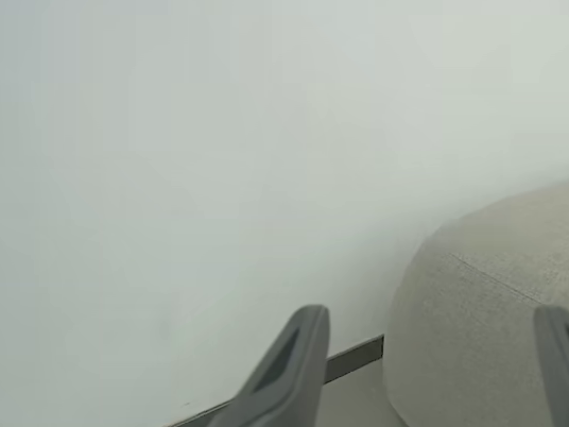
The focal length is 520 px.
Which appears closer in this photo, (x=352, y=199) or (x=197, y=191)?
(x=197, y=191)

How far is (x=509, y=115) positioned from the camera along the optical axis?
2.705 ft

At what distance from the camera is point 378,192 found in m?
0.758

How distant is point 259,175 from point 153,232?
0.135 m

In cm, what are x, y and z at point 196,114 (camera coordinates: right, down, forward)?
(-8.6, -10.3, 61.2)

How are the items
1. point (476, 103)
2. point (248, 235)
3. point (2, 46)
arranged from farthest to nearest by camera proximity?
point (476, 103) > point (248, 235) > point (2, 46)

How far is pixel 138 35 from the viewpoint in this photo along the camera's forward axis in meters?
0.563

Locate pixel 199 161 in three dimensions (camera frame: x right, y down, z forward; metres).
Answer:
(-0.088, -0.055, 0.630)

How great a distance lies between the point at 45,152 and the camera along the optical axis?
56.5cm

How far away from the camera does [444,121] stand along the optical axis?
2.508ft

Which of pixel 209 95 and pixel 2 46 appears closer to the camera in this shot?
pixel 2 46

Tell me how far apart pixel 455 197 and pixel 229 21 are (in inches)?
17.27

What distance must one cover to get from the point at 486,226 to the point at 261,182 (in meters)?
0.280

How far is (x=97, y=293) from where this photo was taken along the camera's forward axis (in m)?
0.630

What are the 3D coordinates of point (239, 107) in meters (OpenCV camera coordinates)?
(-0.045, -0.115, 0.628)

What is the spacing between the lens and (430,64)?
71.9 cm

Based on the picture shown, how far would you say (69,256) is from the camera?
604 mm

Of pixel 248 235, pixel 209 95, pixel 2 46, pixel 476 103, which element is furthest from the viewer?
pixel 476 103

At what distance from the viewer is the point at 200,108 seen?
611 mm

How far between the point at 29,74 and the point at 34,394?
0.336m

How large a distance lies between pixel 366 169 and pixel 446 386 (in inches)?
13.30

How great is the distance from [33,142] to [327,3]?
331 mm

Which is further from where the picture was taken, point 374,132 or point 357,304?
point 357,304
